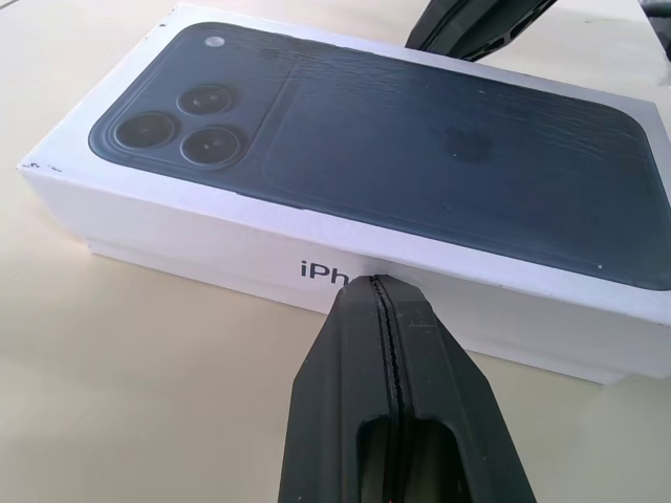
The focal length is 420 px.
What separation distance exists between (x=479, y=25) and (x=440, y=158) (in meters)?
0.07

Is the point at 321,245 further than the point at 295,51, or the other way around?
the point at 295,51

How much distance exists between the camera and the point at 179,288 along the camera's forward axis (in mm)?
127

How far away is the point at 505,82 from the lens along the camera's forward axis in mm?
130

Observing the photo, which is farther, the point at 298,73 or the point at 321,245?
the point at 298,73

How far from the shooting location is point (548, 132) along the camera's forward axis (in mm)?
121

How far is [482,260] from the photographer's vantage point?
0.298 feet

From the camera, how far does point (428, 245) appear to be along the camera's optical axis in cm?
9.2

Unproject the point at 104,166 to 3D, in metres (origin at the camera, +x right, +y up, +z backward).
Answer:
(-0.057, 0.022, -0.100)

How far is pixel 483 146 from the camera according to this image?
114 mm

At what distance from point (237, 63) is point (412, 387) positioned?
111 mm

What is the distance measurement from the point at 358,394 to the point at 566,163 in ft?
0.30

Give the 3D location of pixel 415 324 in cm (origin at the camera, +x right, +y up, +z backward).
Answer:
(1.4, -1.2, -7.1)

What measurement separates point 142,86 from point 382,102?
70mm

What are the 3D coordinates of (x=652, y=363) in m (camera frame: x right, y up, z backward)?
(0.080, -0.028, -0.102)

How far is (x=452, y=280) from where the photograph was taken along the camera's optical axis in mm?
91

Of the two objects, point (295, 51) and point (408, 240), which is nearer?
point (408, 240)

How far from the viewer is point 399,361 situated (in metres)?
0.06

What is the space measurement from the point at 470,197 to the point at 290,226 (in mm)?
45

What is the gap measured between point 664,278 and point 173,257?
0.400 ft

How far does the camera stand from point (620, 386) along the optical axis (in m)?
0.12
